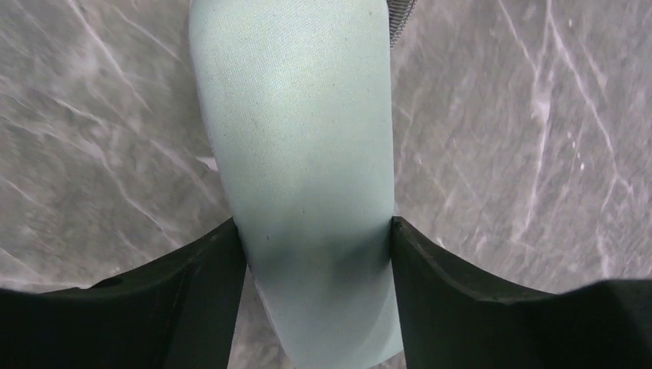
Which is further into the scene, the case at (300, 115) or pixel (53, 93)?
pixel (53, 93)
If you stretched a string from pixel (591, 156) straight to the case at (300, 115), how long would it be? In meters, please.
about 0.222 m
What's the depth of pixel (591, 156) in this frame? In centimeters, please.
about 22.3 cm
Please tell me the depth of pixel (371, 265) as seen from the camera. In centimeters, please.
about 13.6 cm
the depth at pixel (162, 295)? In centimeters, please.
about 7.3 cm
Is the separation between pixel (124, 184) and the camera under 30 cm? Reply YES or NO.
YES
